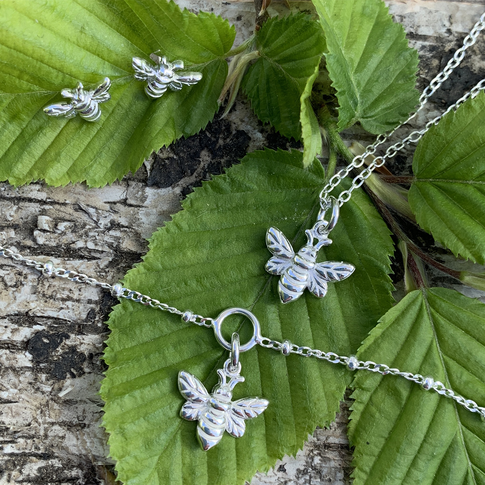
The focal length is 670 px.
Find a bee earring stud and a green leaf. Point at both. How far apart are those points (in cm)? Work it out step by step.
Bee earring stud: pixel (163, 75), depth ≈ 10.6 cm
Green leaf: pixel (283, 70), depth ≈ 10.8 cm
Gap across the image ≈ 1.9 cm
Depth gap = 10.8 - 10.6 = 0.2 cm
Straight-line distance = sqrt(gap across the image^2 + depth gap^2) = sqrt(1.9^2 + 0.2^2) = 1.9 cm
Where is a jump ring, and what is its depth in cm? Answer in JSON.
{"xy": [238, 312], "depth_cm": 10.7}
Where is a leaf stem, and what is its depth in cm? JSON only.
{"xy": [407, 240], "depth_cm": 11.1}
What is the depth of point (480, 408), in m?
0.105
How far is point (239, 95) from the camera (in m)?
0.116
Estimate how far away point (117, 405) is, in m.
0.103
